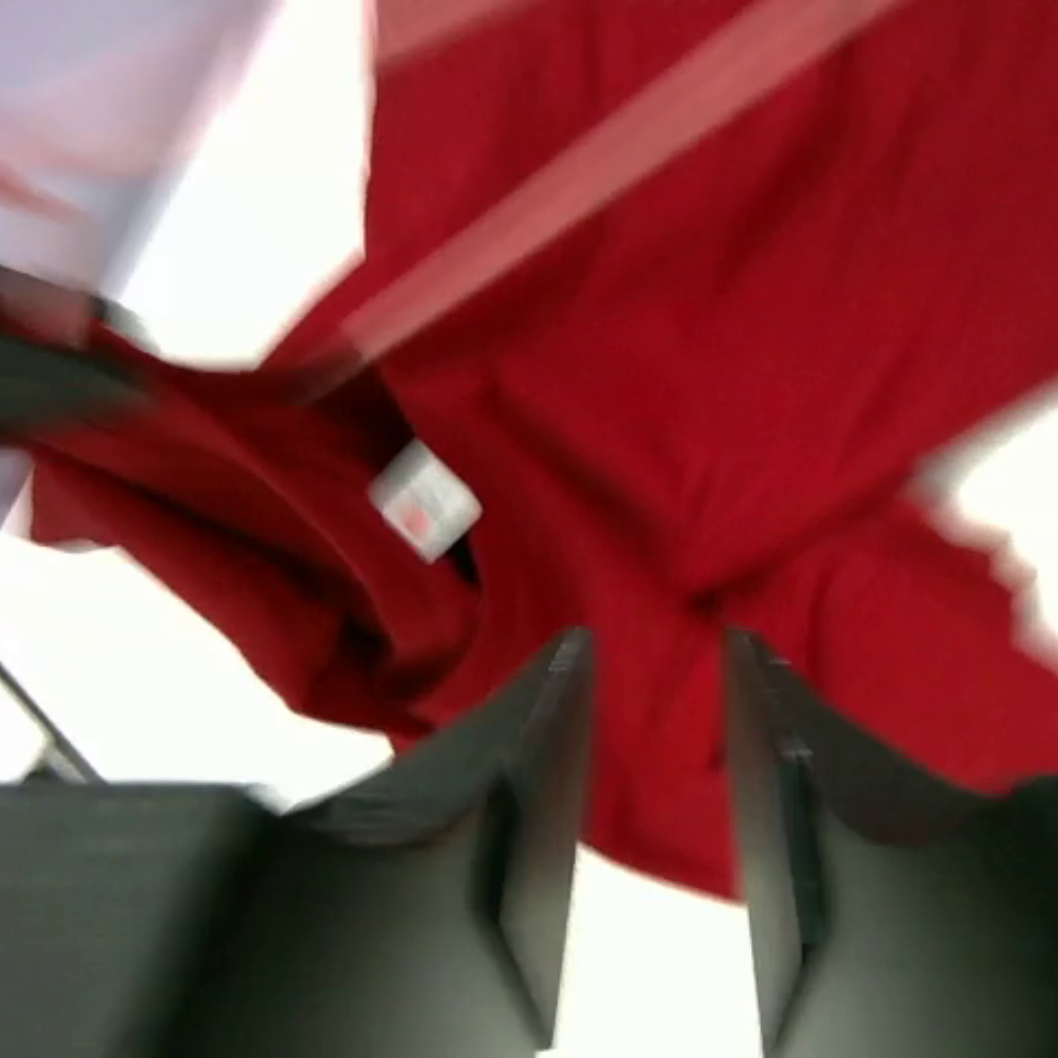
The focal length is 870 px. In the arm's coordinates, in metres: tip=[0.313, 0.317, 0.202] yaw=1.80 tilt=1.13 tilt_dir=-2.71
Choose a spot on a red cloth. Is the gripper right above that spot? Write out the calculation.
Red cloth: pixel (691, 406)
Spot straight below the gripper: (863, 691)
Error right in the picture ≈ -0.066 m
Error up in the picture ≈ 0.121 m
Picture right, in the arm's axes = (cos(yaw), sin(yaw)) = (cos(1.80), sin(1.80)) = (-0.227, 0.974)
Picture up, in the arm's axes = (-sin(yaw), cos(yaw)) = (-0.974, -0.227)
Move = error right · picture right + error up · picture up = -0.066 · (-0.227, 0.974) + 0.121 · (-0.974, -0.227) = (-0.103, -0.092) m
Goal = tip + move = (0.313, 0.317) + (-0.103, -0.092) = (0.210, 0.225) m
Distance to move = √((-0.103)² + (-0.092)²) = 0.138 m
Lined up (within 0.02 m)? 0.138 ≥ 0.02, so no
